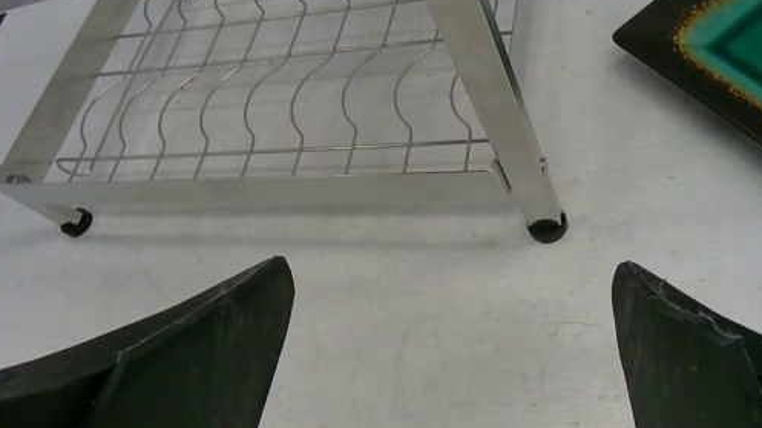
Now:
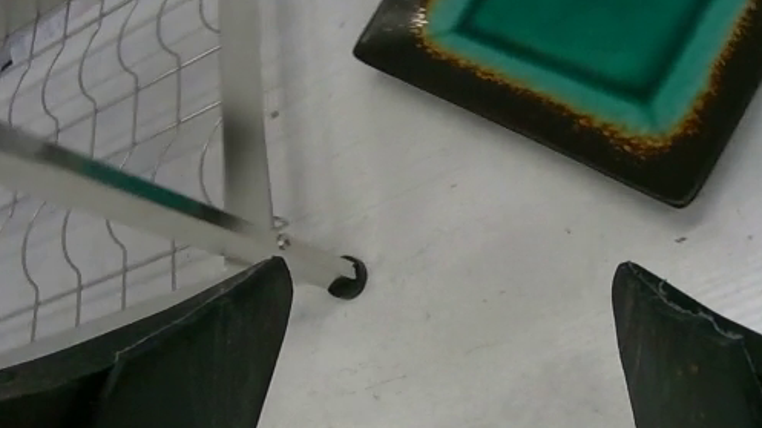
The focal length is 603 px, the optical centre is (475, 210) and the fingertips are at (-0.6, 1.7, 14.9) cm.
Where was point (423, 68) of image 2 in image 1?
[680, 69]
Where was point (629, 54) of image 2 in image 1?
out of view
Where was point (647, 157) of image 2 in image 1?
out of view
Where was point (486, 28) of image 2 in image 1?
[740, 54]
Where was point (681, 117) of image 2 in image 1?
out of view
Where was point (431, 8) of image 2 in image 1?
[693, 23]
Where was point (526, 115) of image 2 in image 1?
out of view
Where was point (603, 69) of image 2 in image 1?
out of view
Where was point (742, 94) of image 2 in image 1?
out of view
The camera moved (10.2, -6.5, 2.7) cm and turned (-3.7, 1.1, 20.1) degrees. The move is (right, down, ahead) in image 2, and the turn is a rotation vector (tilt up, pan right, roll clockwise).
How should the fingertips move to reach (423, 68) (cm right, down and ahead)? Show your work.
Match in image 1: (680, 69)
Lens distortion: small
Without the rotation = (680, 69) rotated by (3.7, -1.1, -20.1) degrees = (603, -32)
Disparity in x = 603 - 423 = 180 px
Pixels from centre = 603 - 475 = 128 px
Depth = (focal length * move right - pixels from centre * move ahead) / disparity = (603 * 10.2 - 128 * 2.7) / 180 = (6150.6 - 345.6) / 180 = 5805 / 180 = 32.2 cm
Right of the camera = (x - centre x) * depth / focal length = (423 - 475) * 32.2 / 603 = -2.8 cm
Down from the camera = (y - centre y) * depth / focal length = (68 - 210) * 32.2 / 603 = -7.6 cm
From the fingertips = (right, down, depth) - fingertips = (-2.8, -7.6, 32.2) - (-0.6, 1.7, 14.9) = (-2.2, -9.3, 17.3) cm
Between the fingers? no
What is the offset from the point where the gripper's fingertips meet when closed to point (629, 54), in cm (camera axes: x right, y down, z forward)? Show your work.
Match in image 1: out of view, so can't triangulate
Depth by eye ≈ 28.8 cm
Right of the camera = (x - centre x) * depth / focal length = (629 - 475) * 28.8 / 603 = 7.4 cm
Down from the camera = (y - centre y) * depth / focal length = (54 - 210) * 28.8 / 603 = -7.5 cm
From the fingertips = (right, down, depth) - fingertips = (7.4, -7.5, 28.8) - (-0.6, 1.7, 14.9) = (8.0, -9.2, 13.9) cm
Between the fingers? no
